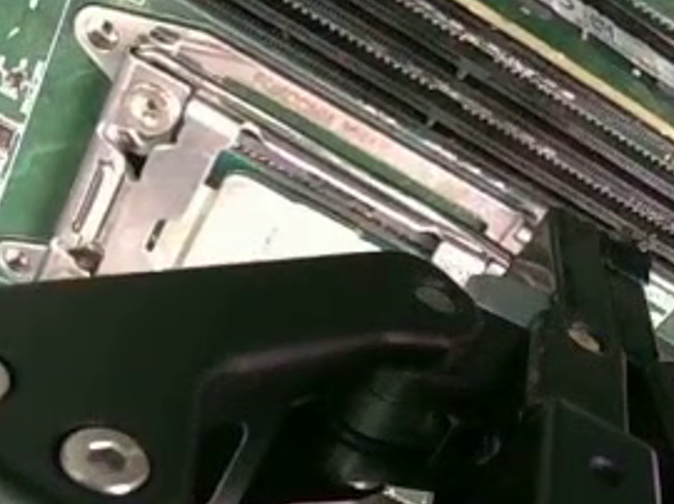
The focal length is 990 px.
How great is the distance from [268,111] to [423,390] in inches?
3.26

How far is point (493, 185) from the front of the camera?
17.8 centimetres

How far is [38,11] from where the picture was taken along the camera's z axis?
0.18 metres

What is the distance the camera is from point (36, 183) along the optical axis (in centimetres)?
19.9

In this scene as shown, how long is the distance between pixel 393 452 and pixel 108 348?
37 millimetres

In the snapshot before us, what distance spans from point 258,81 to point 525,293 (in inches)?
2.60

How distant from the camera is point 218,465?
96 millimetres

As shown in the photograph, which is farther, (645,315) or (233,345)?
(645,315)

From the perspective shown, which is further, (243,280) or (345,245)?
(345,245)

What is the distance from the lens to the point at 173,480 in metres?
0.07

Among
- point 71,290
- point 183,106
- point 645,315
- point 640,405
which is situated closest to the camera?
point 71,290

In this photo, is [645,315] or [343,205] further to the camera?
[343,205]

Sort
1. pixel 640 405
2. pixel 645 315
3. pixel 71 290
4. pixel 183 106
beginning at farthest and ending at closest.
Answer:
pixel 183 106 > pixel 645 315 > pixel 640 405 > pixel 71 290

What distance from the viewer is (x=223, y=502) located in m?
0.10

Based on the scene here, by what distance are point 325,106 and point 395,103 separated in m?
0.01

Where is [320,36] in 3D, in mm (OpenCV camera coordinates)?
(-2, -34, 163)

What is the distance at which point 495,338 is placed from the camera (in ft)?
0.39

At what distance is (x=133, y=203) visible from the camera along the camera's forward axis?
0.615ft

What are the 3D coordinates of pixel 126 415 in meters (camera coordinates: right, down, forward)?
(-0.016, 0.013, 0.079)

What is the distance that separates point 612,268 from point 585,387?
0.04 metres

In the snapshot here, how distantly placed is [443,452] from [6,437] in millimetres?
53

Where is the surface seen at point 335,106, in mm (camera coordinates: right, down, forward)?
(0, -25, 174)

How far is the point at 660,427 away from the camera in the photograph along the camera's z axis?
111mm
